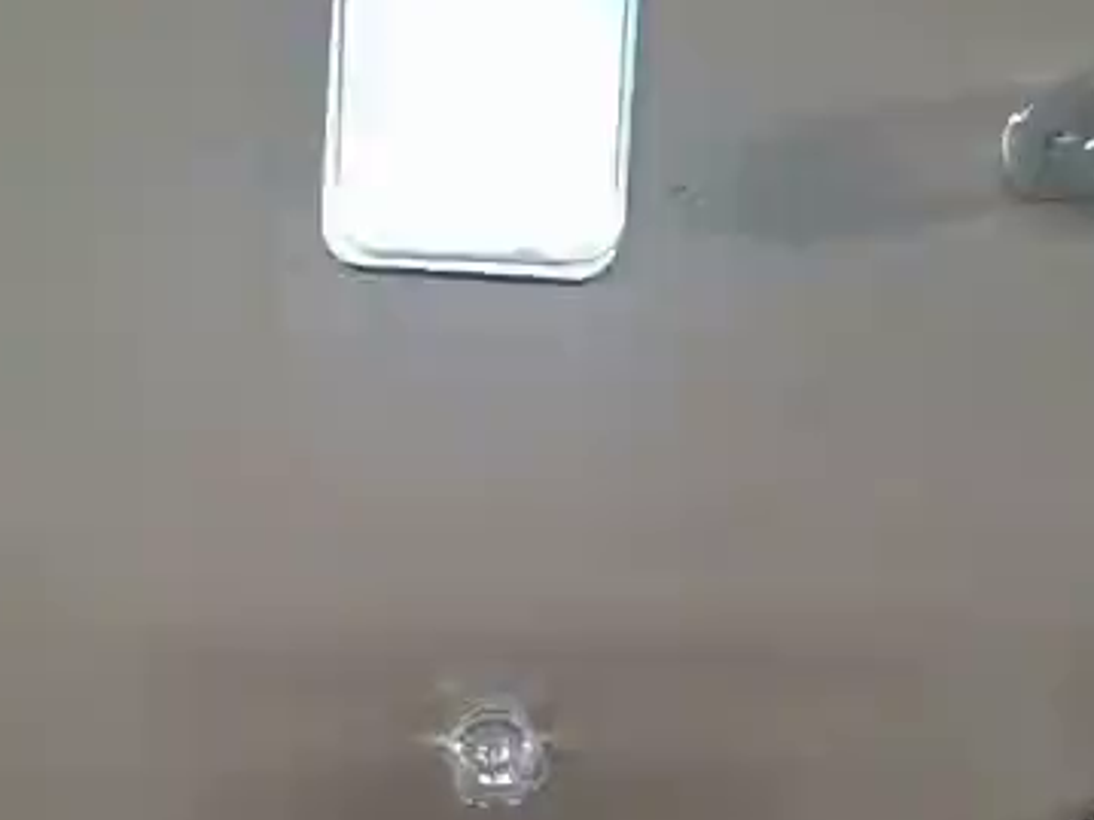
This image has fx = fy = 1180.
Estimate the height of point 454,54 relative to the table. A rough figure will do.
1 inch.
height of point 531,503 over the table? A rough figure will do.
0 inches.
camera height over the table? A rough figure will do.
25 inches.
